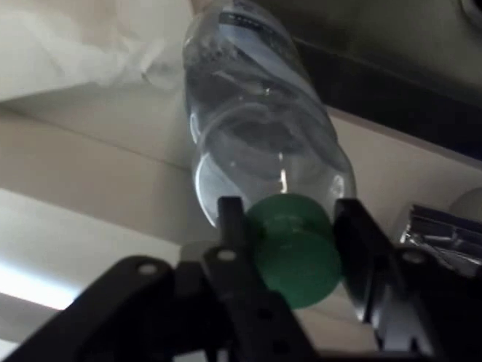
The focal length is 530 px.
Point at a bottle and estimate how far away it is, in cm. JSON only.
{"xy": [269, 159], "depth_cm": 18.1}
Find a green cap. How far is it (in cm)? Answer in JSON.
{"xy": [298, 262], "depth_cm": 14.6}
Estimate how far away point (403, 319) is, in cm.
10.9
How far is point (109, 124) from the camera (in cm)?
47.0
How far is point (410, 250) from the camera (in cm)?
13.0
